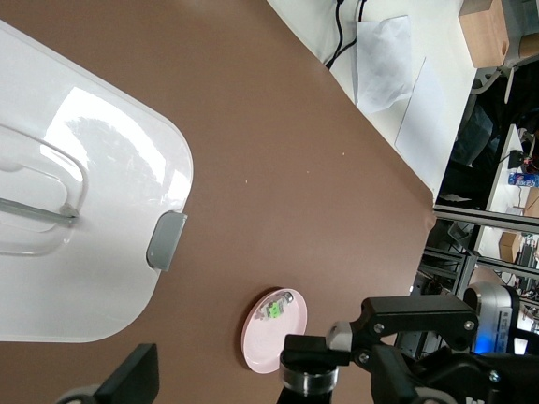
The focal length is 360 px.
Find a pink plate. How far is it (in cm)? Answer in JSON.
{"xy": [262, 339], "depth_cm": 73.5}
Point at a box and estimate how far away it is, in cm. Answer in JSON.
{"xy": [481, 16], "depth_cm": 112.7}
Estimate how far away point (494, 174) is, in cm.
184.4
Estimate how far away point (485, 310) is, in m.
0.32
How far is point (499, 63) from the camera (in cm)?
122.7
